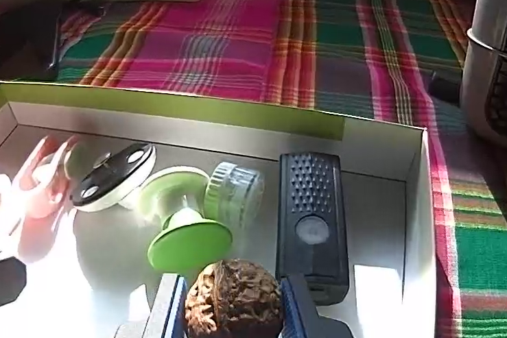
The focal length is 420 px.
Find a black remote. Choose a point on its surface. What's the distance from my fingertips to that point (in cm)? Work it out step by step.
Where the fingertips would meet: at (231, 296), depth ≈ 12.9 cm
Black remote: at (313, 210), depth ≈ 16.2 cm
Forward = object depth - fingertip depth = 16.2 - 12.9 = 3.3 cm
Right of the fingertips ≈ 3.2 cm
Down from the fingertips ≈ -2.5 cm
Distance = √(forward² + right² + down²) = √(3.3² + 3.2² + (-2.5)²) = 5.2 cm
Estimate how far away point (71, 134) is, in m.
0.24
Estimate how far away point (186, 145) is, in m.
0.22
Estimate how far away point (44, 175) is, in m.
0.20
